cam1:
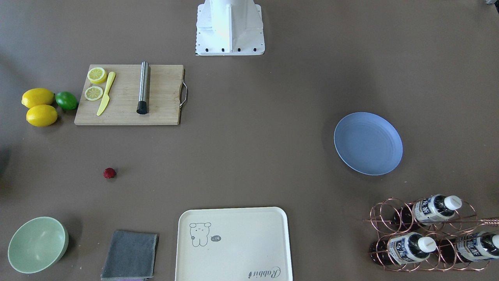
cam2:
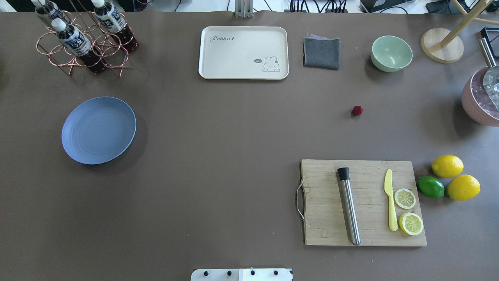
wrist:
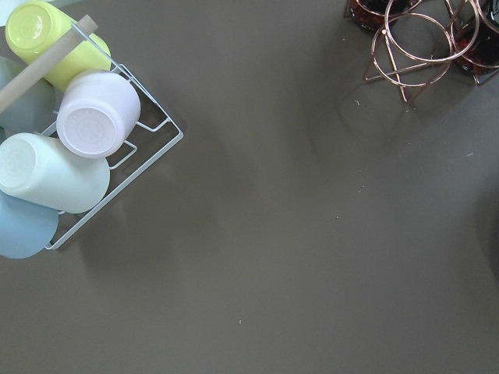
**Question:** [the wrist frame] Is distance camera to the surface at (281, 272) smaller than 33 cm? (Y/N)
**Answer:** N

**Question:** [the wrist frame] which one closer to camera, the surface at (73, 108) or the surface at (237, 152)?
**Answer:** the surface at (73, 108)

